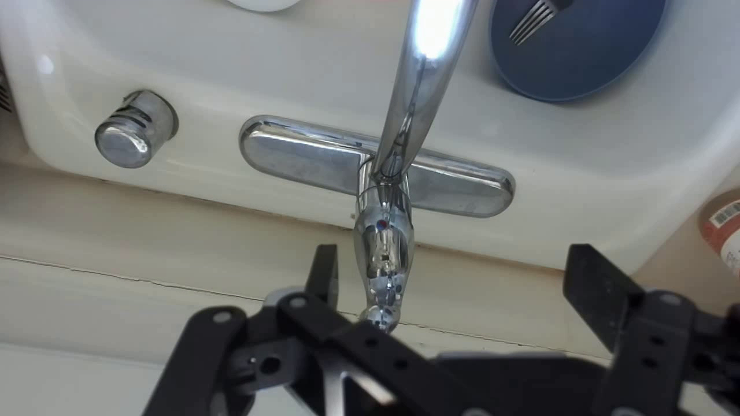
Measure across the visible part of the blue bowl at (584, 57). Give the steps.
Real size ≈ 17.0 cm
Edges: (491, 51), (643, 51)
Size in pixels = 643 - 491 = 152 px
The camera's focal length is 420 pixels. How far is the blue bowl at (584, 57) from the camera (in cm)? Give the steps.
Depth = focal length · real size / size in pixels = 420 · 17.0 / 152 = 47.0 cm
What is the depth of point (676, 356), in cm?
8.6
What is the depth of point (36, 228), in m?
0.37
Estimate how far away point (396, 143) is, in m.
0.28
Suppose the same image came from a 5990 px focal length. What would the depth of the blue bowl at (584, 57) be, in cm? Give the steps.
Depth = focal length · real size / size in pixels = 5990 · 17.0 / 152 = 669.9 cm
